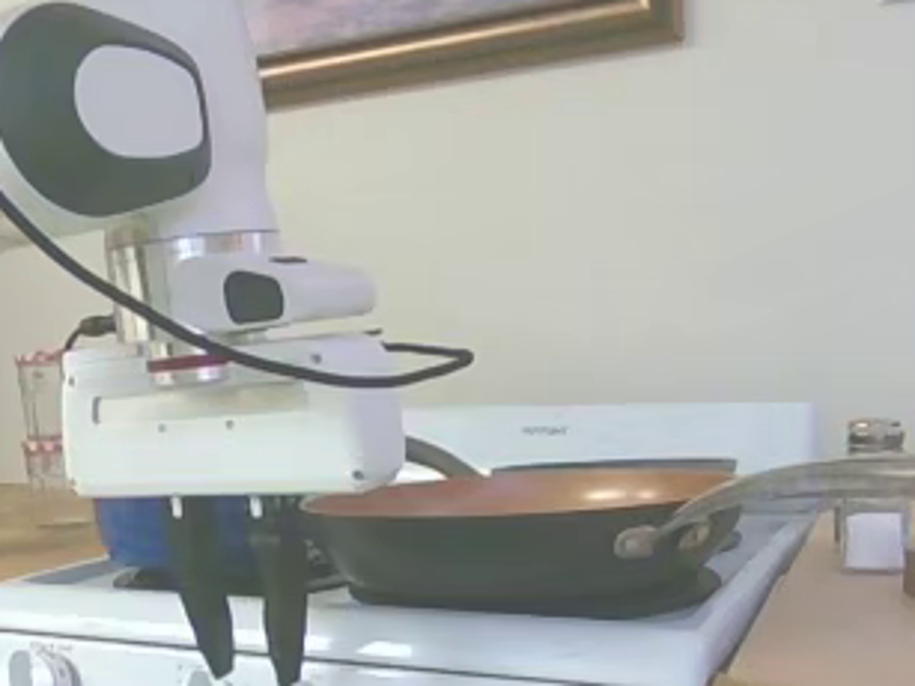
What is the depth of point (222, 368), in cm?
56.6
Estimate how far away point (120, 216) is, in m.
0.50
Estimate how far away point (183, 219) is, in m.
0.54
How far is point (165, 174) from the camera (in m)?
0.50
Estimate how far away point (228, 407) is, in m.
0.58
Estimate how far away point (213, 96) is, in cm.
54.0
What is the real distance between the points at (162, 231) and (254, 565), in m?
0.17
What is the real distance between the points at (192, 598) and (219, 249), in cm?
18.4
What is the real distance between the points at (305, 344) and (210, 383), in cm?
7.0
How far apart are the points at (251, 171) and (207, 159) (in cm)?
4.8
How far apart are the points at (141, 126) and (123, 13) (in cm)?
5.9
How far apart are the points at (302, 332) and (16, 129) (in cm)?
14.8
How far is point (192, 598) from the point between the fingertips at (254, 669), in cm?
5.0
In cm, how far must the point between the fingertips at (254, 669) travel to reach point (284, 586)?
5.7
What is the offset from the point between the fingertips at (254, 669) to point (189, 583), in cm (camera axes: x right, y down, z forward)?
-3.4, -4.5, 0.0
